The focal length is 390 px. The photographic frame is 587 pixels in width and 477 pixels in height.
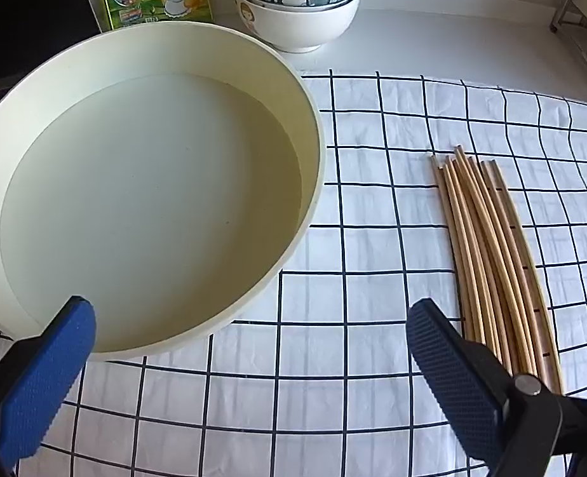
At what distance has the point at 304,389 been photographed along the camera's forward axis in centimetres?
25.4

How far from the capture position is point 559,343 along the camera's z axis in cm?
26.8

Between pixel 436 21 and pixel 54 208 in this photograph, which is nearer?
pixel 54 208

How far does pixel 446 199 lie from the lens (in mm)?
318

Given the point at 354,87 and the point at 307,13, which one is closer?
the point at 307,13

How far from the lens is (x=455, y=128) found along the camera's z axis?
35.2 centimetres

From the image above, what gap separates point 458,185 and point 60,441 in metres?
0.38

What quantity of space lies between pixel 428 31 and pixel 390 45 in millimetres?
72

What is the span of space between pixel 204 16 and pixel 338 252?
12.79 inches

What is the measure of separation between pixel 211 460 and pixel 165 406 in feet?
0.16

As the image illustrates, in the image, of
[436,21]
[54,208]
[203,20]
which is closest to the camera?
[54,208]

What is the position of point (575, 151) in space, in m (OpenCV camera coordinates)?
(0.326, -0.086, 0.353)

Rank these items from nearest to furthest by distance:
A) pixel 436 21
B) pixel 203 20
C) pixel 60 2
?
pixel 60 2 < pixel 203 20 < pixel 436 21

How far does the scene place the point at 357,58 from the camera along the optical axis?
15.66 inches

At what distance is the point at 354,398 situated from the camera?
0.827ft

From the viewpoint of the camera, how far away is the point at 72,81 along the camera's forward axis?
12.00 inches

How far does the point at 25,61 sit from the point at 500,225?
1.791ft

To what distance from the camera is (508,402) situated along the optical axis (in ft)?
0.23

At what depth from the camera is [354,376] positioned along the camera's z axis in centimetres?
25.9

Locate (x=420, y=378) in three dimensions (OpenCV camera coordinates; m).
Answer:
(0.092, 0.102, 0.258)

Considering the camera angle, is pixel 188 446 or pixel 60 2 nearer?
pixel 188 446

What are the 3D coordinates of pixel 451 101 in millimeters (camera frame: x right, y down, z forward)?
(162, -132, 353)

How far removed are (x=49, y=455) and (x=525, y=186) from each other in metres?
0.47
